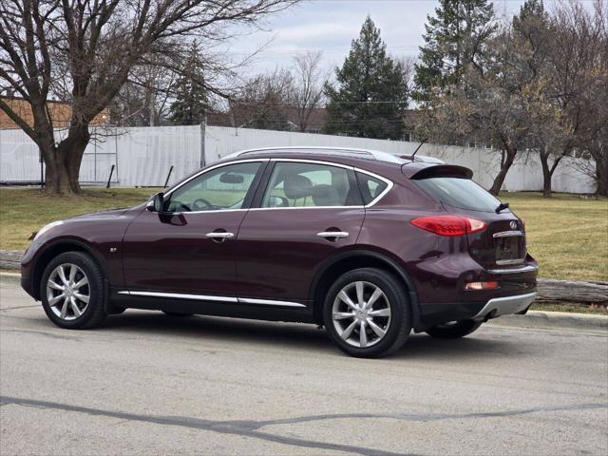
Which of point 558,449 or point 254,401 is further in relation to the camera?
point 254,401

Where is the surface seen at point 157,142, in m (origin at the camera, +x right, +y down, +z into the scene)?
(-7.21, -4.18, 41.50)

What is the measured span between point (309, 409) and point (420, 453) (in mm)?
1053

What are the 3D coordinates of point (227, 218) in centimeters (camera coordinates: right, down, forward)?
(-69, -9, 760)

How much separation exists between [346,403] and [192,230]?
2.64 meters

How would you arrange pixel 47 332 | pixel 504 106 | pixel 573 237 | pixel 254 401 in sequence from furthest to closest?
pixel 504 106, pixel 573 237, pixel 47 332, pixel 254 401

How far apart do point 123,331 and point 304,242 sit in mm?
2354

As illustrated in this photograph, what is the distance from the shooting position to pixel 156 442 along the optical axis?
4.83 m

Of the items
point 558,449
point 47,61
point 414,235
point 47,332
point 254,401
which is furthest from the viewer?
point 47,61

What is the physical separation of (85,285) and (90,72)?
17557mm

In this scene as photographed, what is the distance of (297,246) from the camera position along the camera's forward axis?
7.20 metres

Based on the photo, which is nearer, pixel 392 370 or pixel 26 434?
pixel 26 434

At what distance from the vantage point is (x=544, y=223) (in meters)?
21.2

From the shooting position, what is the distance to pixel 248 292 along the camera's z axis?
7.42 meters

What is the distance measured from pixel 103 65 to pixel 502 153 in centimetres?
3371

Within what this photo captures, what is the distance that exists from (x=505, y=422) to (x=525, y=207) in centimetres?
2771

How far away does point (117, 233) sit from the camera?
8.02 metres

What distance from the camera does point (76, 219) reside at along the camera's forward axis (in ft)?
27.3

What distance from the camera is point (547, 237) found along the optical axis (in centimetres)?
1631

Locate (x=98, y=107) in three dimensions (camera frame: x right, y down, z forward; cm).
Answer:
(-609, -356, 2498)

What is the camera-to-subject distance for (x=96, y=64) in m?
24.1

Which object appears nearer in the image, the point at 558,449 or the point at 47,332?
the point at 558,449

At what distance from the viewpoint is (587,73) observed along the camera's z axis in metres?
44.8
